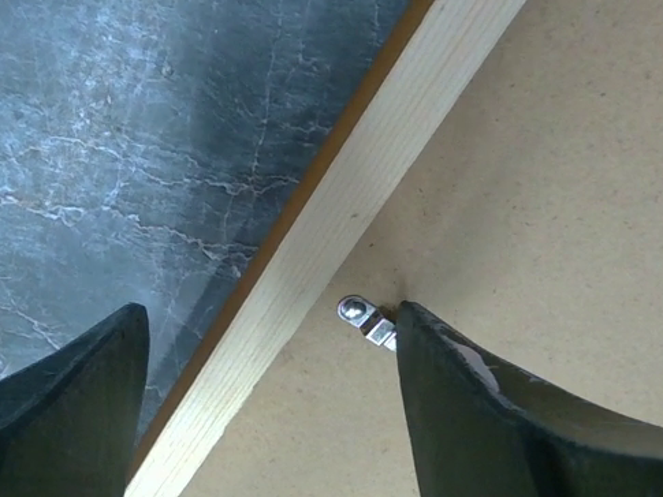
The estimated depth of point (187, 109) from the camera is 13.8 cm.
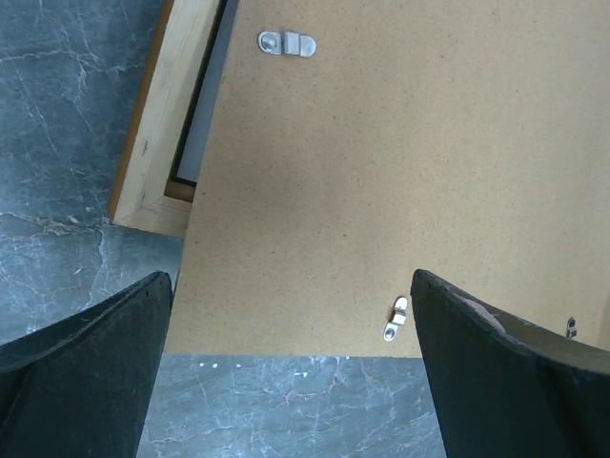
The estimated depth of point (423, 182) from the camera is 20.2 cm.
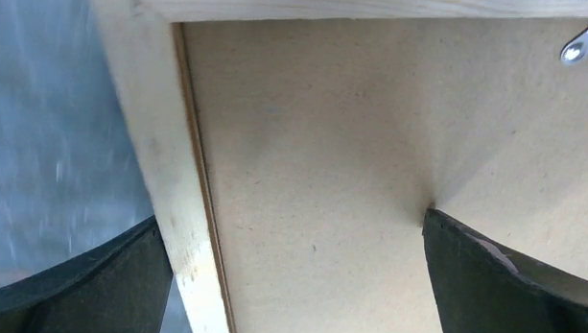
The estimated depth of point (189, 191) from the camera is 12.2 cm.
